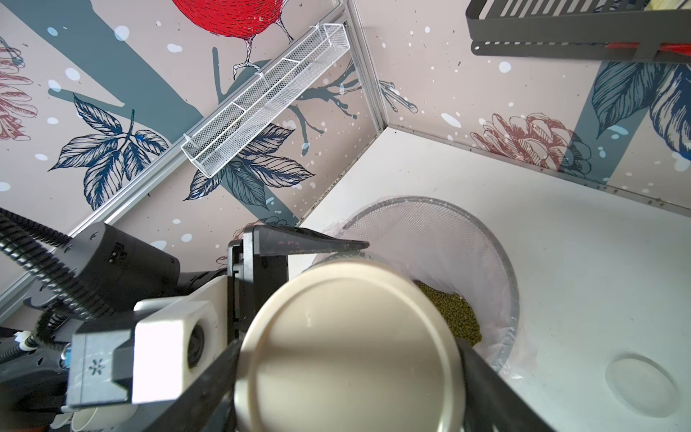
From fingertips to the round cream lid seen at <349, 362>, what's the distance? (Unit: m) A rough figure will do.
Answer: Something like 0.01 meters.
